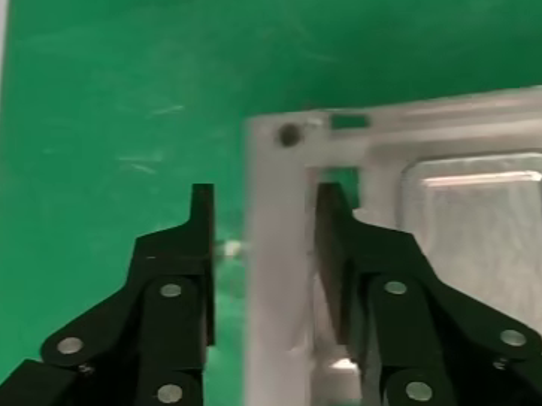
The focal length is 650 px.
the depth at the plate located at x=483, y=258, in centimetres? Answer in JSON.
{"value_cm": 19.3}
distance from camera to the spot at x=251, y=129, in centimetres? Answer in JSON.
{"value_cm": 21.7}
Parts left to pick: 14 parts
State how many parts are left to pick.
There are 14 parts left to pick.
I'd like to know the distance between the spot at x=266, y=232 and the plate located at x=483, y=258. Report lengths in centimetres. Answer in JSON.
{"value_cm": 6.3}
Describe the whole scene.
A silver, metallic-looking part with a raised rim and a hole near its corner lies on a scuffed green surface. Two black gripper fingers with round silver fasteners reach in from the bottom, one on each side of the part's left edge.
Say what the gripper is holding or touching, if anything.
Unclear; its fingers straddle a silver part's edge.
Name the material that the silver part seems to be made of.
Metal.
